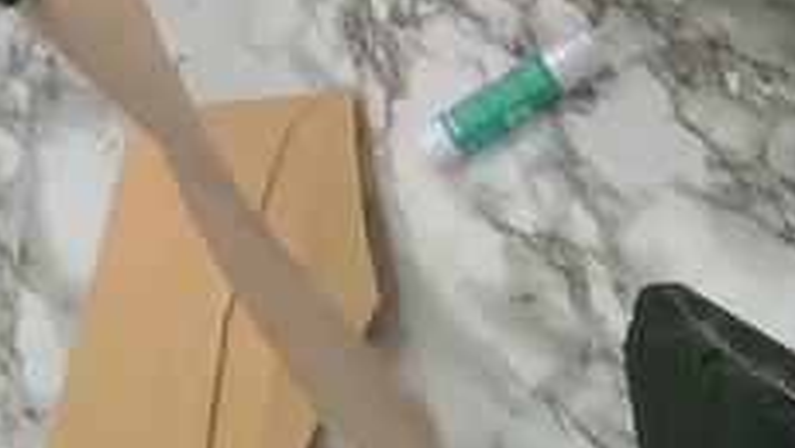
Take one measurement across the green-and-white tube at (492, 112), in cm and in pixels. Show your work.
Actual size ≈ 8.4 cm
Edge pixels: (427, 153), (599, 46)
Size in pixels = √((599 − 427)² + (153 − 46)²) = 203 px
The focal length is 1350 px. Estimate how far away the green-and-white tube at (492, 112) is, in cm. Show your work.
Distance = focal length × actual size / size in pixels = 1350 × 8.4 / 203 = 55.9 cm
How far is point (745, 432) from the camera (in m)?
0.106
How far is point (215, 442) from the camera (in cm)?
55.3
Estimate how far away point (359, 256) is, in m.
0.560
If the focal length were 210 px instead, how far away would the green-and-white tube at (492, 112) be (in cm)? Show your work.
Distance = focal length × actual size / size in pixels = 210 × 8.4 / 203 = 8.7 cm
